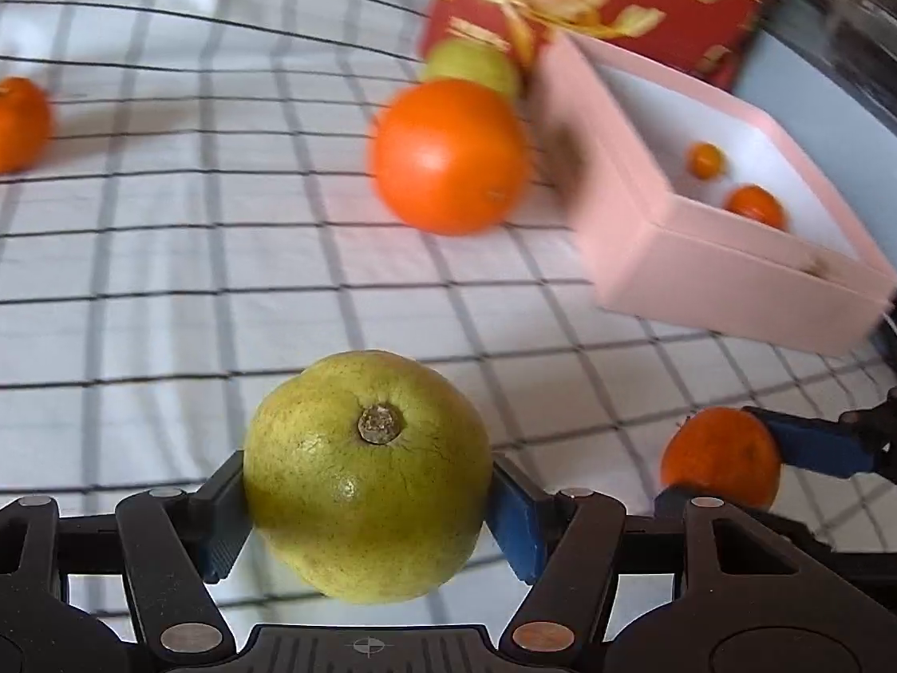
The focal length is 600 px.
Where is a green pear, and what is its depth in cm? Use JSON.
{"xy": [365, 473], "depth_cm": 10.7}
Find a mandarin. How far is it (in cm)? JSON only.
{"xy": [721, 460], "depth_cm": 14.9}
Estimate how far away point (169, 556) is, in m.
0.078
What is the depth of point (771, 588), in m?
0.061
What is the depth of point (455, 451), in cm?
11.2
